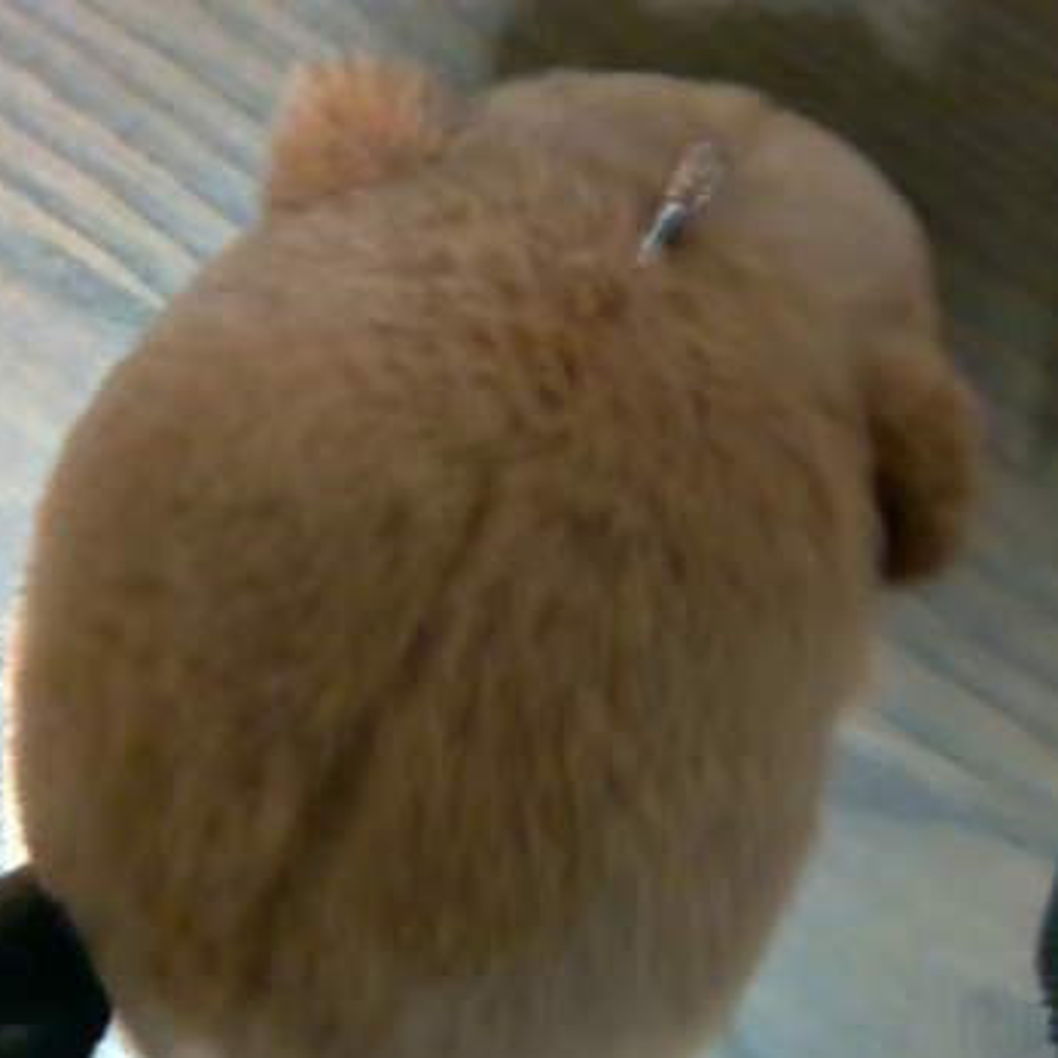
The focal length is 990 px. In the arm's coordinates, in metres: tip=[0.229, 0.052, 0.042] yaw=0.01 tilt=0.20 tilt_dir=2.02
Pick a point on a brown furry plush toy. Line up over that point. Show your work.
Brown furry plush toy: pixel (507, 477)
Where the gripper would land: (562, 901)
Gap right in the image: about -0.004 m
Gap up in the image: about 0.043 m
Image right, in the arm's axes = (cos(yaw), sin(yaw)) = (cos(0.01), sin(0.01)) = (1.000, 0.010)
Image up, in the arm's axes = (-sin(yaw), cos(yaw)) = (-0.010, 1.000)
Move = gap right * image right + gap up * image up = -0.004 * (1.000, 0.010) + 0.043 * (-0.010, 1.000) = (-0.004, 0.043) m
New position = tip + move = (0.229, 0.052) + (-0.004, 0.043) = (0.225, 0.095) m
Length of the move = sqrt((-0.004)^2 + 0.043^2) = 0.043 m
Lined up before moving (within 0.02 m)? 0.043 >= 0.02, so no
